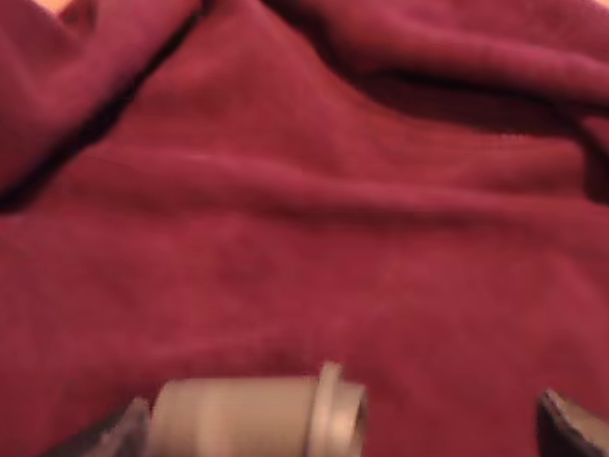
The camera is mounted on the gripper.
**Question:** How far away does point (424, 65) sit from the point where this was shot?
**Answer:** about 263 mm

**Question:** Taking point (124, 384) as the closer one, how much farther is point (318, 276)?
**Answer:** about 34 mm

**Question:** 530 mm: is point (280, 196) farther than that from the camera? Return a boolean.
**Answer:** false

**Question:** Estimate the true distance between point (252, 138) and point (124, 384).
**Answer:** about 95 mm

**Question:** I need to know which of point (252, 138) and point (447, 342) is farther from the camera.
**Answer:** point (252, 138)

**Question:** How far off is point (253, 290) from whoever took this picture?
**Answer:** about 211 mm

